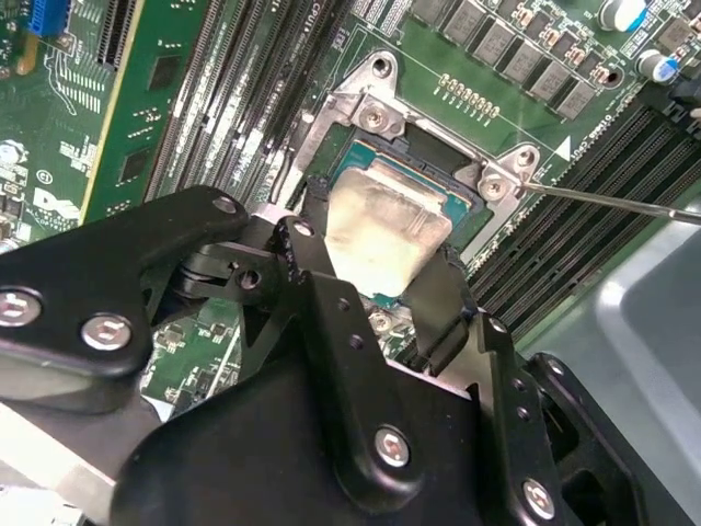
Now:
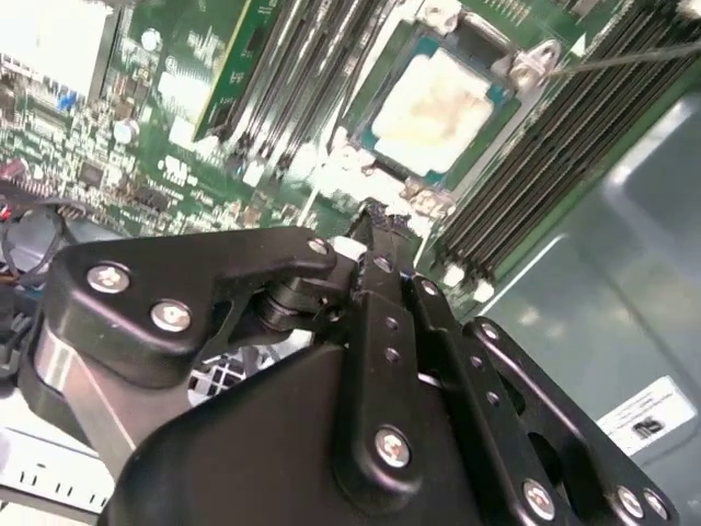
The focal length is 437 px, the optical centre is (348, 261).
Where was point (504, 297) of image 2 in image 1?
hidden
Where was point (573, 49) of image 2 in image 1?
[557, 153]
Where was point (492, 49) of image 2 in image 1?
[454, 155]
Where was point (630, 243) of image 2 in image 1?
[629, 396]
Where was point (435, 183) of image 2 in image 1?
[387, 305]
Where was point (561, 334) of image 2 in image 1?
hidden
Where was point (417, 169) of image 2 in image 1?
[367, 289]
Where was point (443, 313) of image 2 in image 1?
on the gripper
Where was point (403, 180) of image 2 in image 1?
hidden
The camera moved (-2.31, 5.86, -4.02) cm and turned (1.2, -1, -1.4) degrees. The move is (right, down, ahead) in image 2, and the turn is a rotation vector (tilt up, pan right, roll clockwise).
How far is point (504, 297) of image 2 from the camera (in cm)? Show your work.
Match in image 1: hidden, so can't triangulate
Estimated depth ≈ 24.4 cm
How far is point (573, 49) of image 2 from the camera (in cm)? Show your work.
Match in image 1: (557, 153)
Lens distortion: small
With the camera's turn undone = (557, 153) rotated by (-1.2, 1, 1.4) degrees = (568, 167)
Shift in y = 167 - 49 = 118 px
Pixels from centre = 167 - 261 = -94 px
Depth = (focal length · move down - pixels from centre · move ahead) / shift = (437 · 5.86 - (-94) · (-4.02)) / 118 = (2560.82 - 377.88) / 118 = 2182.94 / 118 = 18.5 cm
